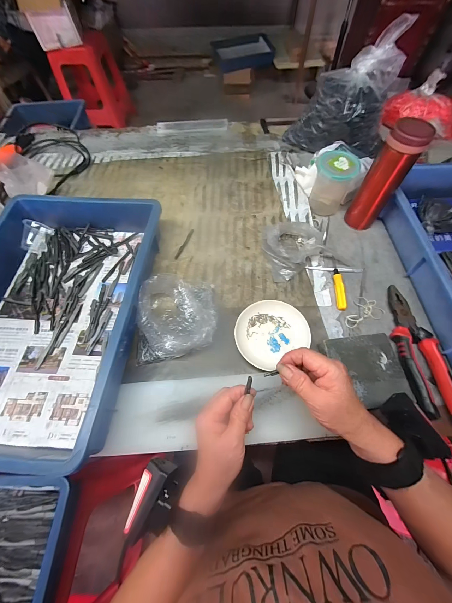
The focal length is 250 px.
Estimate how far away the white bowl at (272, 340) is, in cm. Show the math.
Edges: (234, 337), (311, 337)
Real size ≈ 12.9 cm
Size in pixels = 311 - 234 = 77 px
Distance = focal length × real size / size in pixels = 250 × 12.9 / 77 = 41.9 cm
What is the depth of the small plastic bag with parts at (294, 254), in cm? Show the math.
Edges: (262, 248), (324, 248)
Real size ≈ 12.0 cm
Size in pixels = 324 - 262 = 62 px
Distance = focal length × real size / size in pixels = 250 × 12.0 / 62 = 48.4 cm
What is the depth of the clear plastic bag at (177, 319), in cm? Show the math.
Edges: (166, 273), (166, 360)
Real size ≈ 14.3 cm
Size in pixels = 360 - 273 = 87 px
Distance = focal length × real size / size in pixels = 250 × 14.3 / 87 = 41.1 cm
